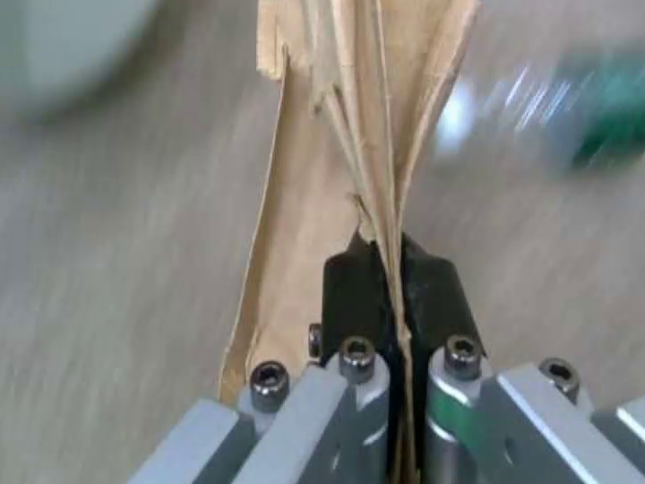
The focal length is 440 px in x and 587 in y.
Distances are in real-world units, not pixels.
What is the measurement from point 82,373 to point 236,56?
21.2 cm

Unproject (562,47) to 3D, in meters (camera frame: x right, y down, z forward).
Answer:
(0.195, -0.119, 0.345)

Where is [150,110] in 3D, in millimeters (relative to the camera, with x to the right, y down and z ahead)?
(-135, -78, 351)

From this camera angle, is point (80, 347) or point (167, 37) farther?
point (167, 37)

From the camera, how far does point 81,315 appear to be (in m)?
0.296

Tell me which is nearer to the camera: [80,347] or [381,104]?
[381,104]

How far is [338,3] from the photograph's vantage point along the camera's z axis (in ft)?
0.373

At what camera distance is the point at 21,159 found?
34.4 centimetres

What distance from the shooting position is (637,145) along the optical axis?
0.306 metres

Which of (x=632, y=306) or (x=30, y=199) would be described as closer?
(x=632, y=306)

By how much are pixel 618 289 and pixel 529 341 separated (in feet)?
0.222

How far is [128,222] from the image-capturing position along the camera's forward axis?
1.042 feet

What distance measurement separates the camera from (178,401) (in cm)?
27.2

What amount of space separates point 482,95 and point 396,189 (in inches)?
9.75

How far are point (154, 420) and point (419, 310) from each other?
218 millimetres

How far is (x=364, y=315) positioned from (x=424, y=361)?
1.6 centimetres

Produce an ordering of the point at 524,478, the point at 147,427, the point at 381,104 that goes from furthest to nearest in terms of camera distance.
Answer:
the point at 147,427
the point at 381,104
the point at 524,478

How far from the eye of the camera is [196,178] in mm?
327

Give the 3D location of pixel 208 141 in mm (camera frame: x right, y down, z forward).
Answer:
(-86, -58, 337)

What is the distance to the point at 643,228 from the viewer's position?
288 mm

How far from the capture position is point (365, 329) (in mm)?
100

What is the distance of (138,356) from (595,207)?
31.7 centimetres

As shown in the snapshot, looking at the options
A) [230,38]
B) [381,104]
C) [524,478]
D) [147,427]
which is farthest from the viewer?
[230,38]
